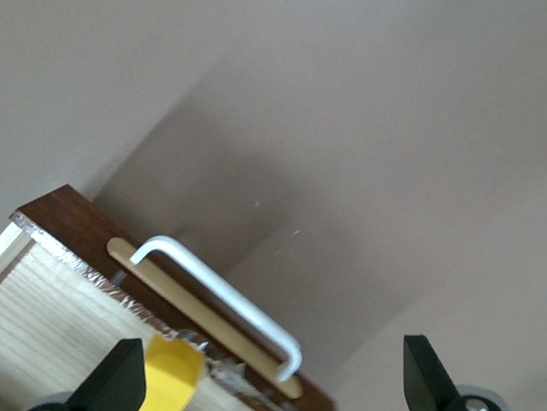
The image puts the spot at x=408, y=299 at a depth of 521mm.
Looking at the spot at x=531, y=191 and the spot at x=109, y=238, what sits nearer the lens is the spot at x=109, y=238.
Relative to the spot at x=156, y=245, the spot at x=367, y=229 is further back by 148mm.
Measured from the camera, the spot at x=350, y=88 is 445mm away.
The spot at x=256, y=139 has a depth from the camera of 466mm.
